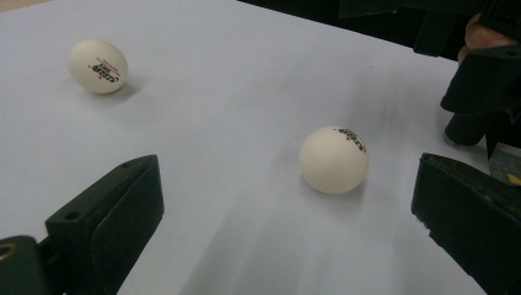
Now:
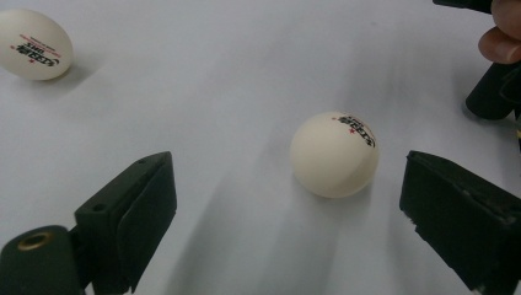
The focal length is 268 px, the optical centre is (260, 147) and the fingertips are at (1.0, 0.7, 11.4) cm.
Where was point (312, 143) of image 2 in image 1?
[317, 147]
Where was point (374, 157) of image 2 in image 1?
[365, 160]
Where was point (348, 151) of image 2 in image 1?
[345, 155]
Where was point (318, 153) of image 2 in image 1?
[321, 154]
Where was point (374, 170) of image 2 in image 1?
[365, 171]
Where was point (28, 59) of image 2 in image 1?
[98, 76]
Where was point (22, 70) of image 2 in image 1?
[91, 84]
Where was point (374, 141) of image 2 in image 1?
[364, 148]
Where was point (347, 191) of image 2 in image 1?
[343, 188]
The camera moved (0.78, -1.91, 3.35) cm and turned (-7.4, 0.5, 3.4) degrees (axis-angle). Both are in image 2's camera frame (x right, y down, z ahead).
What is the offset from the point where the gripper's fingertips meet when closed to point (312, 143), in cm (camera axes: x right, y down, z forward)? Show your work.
Match in image 1: (317, 147)
Lens distortion: small
Corrected for the turn = (317, 147) rotated by (7.4, -0.5, -3.4) degrees = (314, 109)
Disparity in y = 109 − 143 = -34 px
Pixels from centre = 109 − 147 = -38 px
Depth = (focal length × move down − pixels from centre × move ahead) ÷ disparity = (268 × (-1.91) − (-38) × 3.35) ÷ (-34) = (-511.88 − (-127.3)) ÷ (-34) = -384.58 ÷ (-34) = 11.3 cm
Right of the camera = (x − centre x) × depth ÷ focal length = (312 − 260) × 11.3 ÷ 268 = 2.2 cm
Down from the camera = (y − centre y) × depth ÷ focal length = (143 − 147) × 11.3 ÷ 268 = -0.2 cm
Offset = (right, down, depth) − fingertips = (2.2, -0.2, 11.3) − (1.0, 0.7, 11.4) = (1.2, -0.9, -0.1) cm
Would closing now pinch that exact spot? yes
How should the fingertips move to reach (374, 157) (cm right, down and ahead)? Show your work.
Match in image 1: (365, 160)
Lens distortion: small
Corrected for the turn = (365, 160) rotated by (7.4, -0.5, -3.4) degrees = (362, 119)
Disparity in y = 119 − 157 = -38 px
Pixels from centre = 119 − 147 = -28 px
Depth = (focal length × move down − pixels from centre × move ahead) ÷ disparity = (268 × (-1.91) − (-28) × 3.35) ÷ (-38) = (-511.88 − (-93.8)) ÷ (-38) = -418.08 ÷ (-38) = 11.0 cm
Right of the camera = (x − centre x) × depth ÷ focal length = (374 − 260) × 11.0 ÷ 268 = 4.7 cm
Down from the camera = (y − centre y) × depth ÷ focal length = (157 − 147) × 11.0 ÷ 268 = 0.4 cm
Offset = (right, down, depth) − fingertips = (4.7, 0.4, 11.0) − (1.0, 0.7, 11.4) = (3.7, -0.3, -0.4) cm
Would closing now pinch that exact spot? maybe
